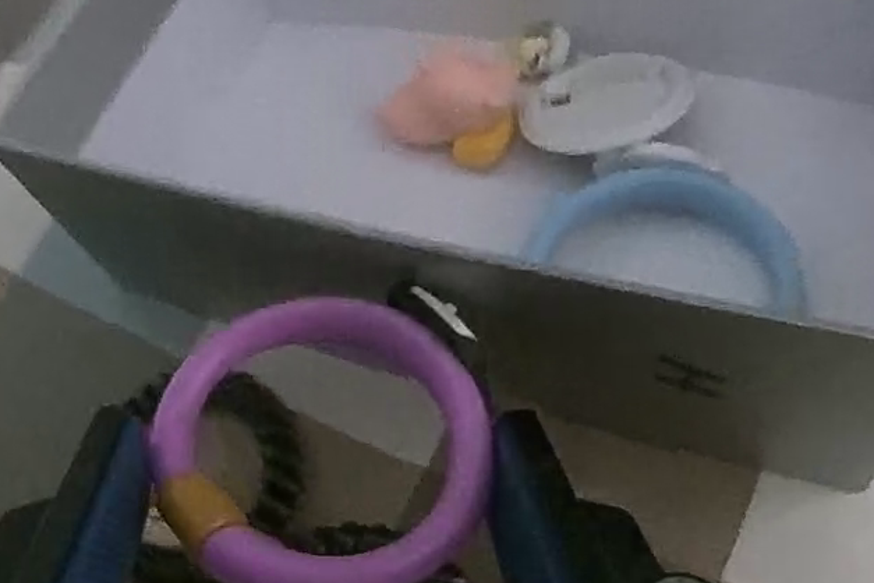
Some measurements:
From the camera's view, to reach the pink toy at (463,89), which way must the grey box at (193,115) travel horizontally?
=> right
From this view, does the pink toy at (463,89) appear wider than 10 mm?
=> yes
